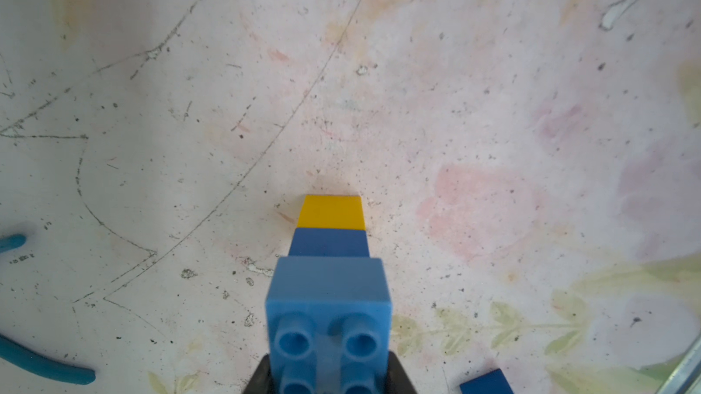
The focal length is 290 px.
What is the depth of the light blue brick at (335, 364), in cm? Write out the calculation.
Actual size ≈ 3.0 cm
Endpoints: (271, 364), (386, 364)
Apparent size = 386 - 271 = 115 px
Distance = focal length × actual size / apparent size = 290 × 3.0 / 115 = 7.6 cm
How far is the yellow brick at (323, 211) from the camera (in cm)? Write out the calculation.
Actual size ≈ 3.1 cm
Endpoints: (301, 210), (362, 213)
Apparent size = √((362 - 301)² + (213 - 210)²) = 61 px
Distance = focal length × actual size / apparent size = 290 × 3.1 / 61 = 14.7 cm
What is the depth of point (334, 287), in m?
0.08
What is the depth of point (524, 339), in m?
0.20
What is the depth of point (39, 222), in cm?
18.1
